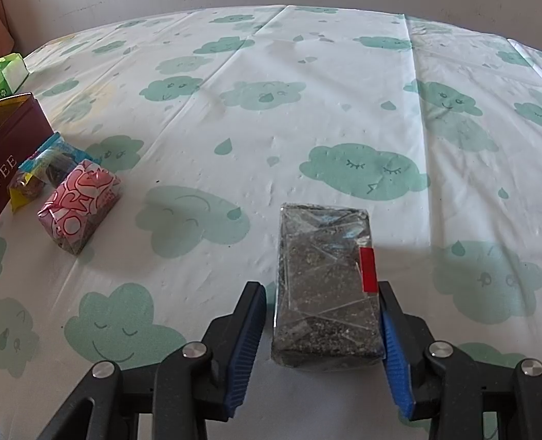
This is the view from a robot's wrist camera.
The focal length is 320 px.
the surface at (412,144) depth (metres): 0.182
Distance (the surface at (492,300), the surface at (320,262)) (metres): 0.085
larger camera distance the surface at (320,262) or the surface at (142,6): surface at (142,6)
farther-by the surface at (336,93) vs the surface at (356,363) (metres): 0.130
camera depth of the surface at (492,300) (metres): 0.114
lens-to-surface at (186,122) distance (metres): 0.222
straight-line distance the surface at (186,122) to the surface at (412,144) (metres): 0.160
